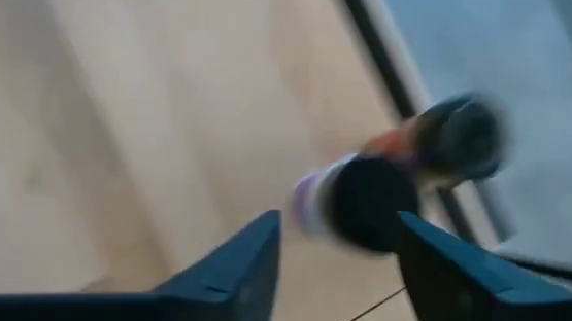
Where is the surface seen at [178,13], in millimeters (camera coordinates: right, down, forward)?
(-77, -106, 247)

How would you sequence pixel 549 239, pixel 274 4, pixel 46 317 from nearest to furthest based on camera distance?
pixel 46 317 < pixel 274 4 < pixel 549 239

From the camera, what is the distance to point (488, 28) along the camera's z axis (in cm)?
127.1

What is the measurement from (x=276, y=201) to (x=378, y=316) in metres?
0.144

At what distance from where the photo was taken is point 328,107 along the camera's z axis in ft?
0.831

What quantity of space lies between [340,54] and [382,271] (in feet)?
0.559

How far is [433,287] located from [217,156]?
7.28 inches

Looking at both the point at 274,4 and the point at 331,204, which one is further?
the point at 274,4

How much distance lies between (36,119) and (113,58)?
0.291 ft

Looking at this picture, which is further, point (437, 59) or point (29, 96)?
point (437, 59)

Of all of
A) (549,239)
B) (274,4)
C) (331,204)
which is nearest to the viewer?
(331,204)

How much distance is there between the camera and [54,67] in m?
0.275

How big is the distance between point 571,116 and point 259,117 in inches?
62.58

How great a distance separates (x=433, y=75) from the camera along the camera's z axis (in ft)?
3.982

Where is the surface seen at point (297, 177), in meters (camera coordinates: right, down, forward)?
(0.009, 0.012, 0.243)

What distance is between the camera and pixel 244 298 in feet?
0.218

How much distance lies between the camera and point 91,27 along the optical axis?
0.238 meters

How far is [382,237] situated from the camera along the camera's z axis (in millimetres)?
132

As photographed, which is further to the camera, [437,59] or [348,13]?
[437,59]

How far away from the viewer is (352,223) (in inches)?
5.19

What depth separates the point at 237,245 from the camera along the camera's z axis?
0.079 metres

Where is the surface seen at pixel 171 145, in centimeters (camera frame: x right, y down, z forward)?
(-7.8, -1.0, 23.5)

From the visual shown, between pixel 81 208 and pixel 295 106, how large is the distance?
0.182 meters
